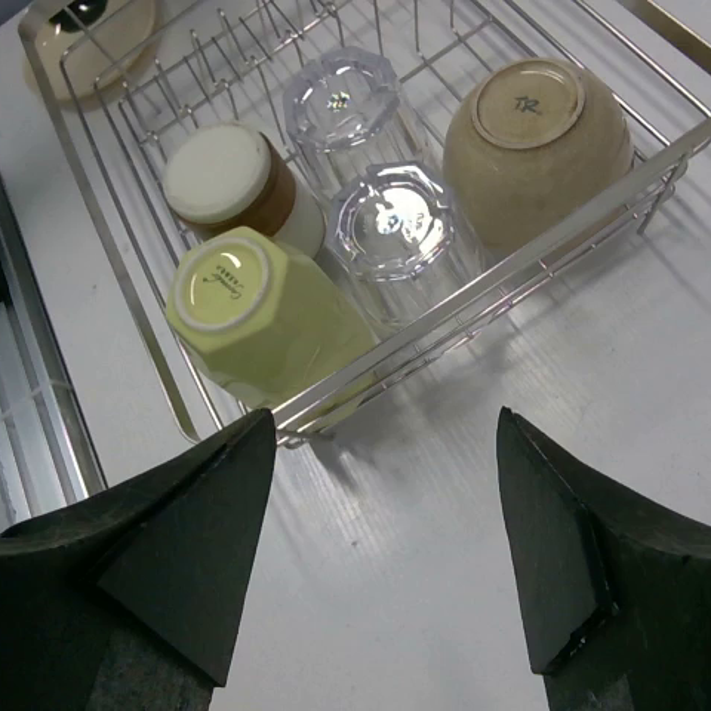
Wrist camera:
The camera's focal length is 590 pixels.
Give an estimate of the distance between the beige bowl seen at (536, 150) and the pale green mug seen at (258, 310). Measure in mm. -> 164
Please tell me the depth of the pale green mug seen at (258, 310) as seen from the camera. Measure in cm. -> 25
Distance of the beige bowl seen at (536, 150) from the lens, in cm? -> 30
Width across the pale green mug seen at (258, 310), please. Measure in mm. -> 72
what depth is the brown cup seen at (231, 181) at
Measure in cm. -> 32
